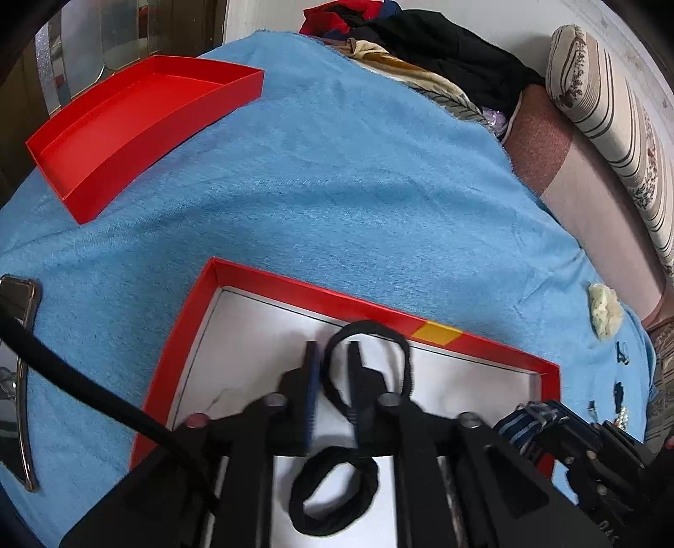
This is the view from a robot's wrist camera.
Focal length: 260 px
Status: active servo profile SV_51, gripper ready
How far back from the lens is the spot at pixel [447, 315]?
Roughly 16.5 cm.
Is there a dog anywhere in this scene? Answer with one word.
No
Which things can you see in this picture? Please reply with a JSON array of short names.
["red tray", "red-walled box with a white base", "black loops", "blue cloth", "pile of clothes", "striped cushion", "black gripper", "black cable"]
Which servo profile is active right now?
The active servo profile is SV_51.
Compare the depth of the red-walled tray @ [294, 290] and the blue blanket @ [337, 189]. Which is farther?
The blue blanket.
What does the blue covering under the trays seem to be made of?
It seems to be made of a soft fabric.
